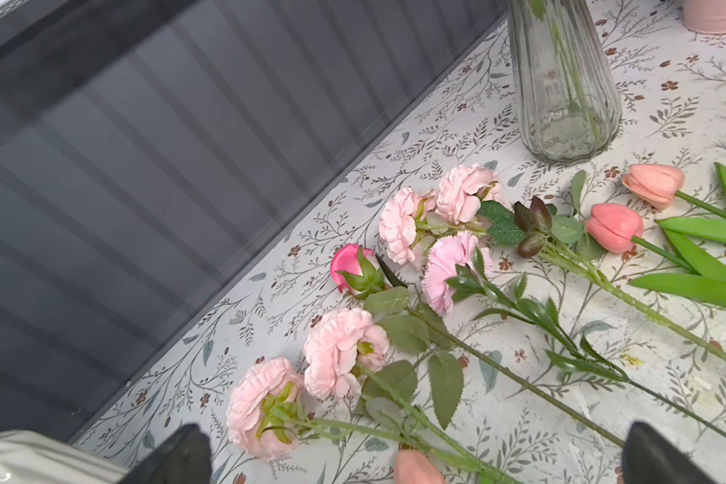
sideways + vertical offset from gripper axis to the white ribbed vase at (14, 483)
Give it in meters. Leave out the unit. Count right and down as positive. -0.276, 0.207
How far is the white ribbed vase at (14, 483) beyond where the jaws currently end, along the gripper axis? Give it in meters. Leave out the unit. 0.118
